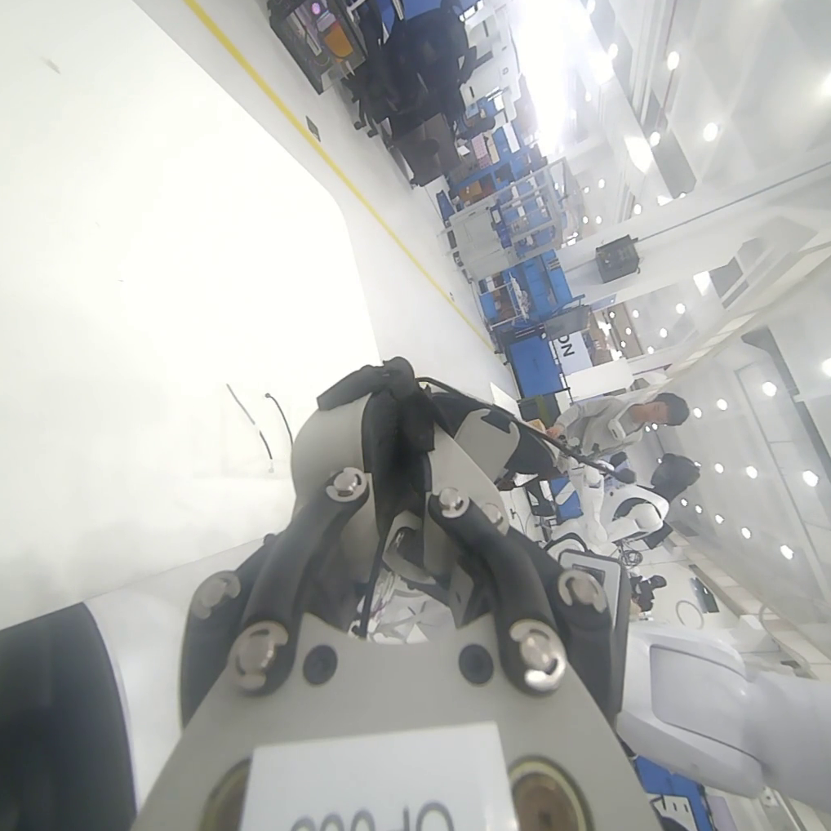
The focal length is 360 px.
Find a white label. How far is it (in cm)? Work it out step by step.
Location: (433, 784)
Edges: (249, 781), (508, 781)
Size in the image = 508 - 249 = 259 px
True size ≈ 3.4 cm
Depth = focal length * true size / size in the image = 360 * 3.4 / 259 = 4.7 cm
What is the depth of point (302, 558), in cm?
7.7
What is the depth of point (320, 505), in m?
0.090
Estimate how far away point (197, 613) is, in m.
0.071
